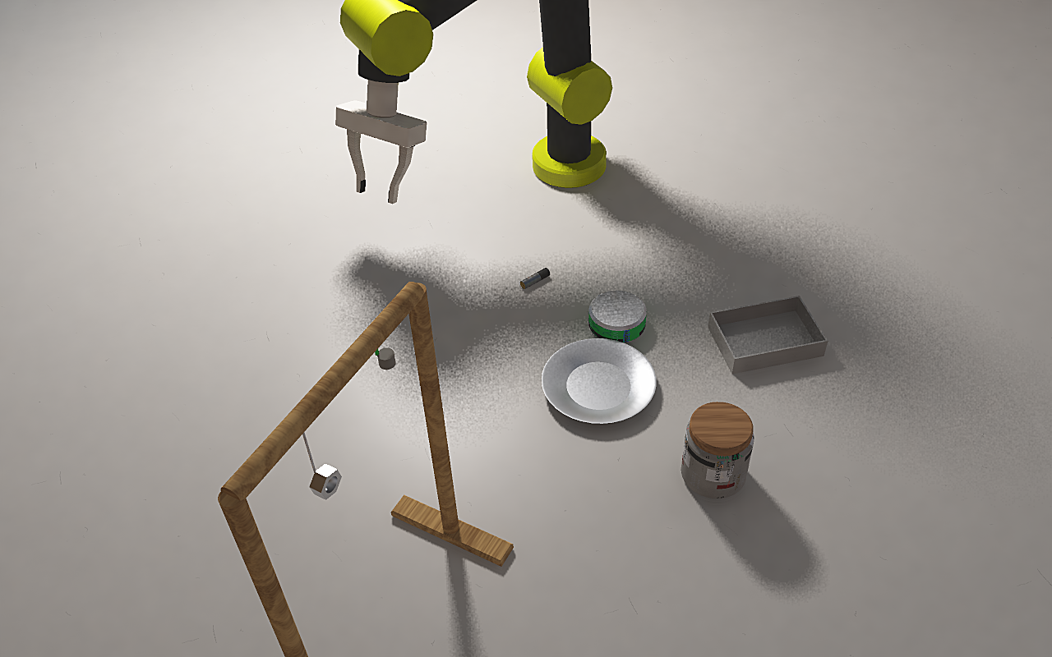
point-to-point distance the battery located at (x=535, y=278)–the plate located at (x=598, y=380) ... 0.23 metres
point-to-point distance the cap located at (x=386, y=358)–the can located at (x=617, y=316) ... 0.60 metres
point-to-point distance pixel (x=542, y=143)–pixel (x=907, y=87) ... 0.74 metres
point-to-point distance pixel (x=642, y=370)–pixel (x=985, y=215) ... 0.69 metres
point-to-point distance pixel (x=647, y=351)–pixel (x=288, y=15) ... 1.27 metres
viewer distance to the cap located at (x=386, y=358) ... 0.91 metres
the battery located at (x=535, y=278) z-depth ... 1.55 metres
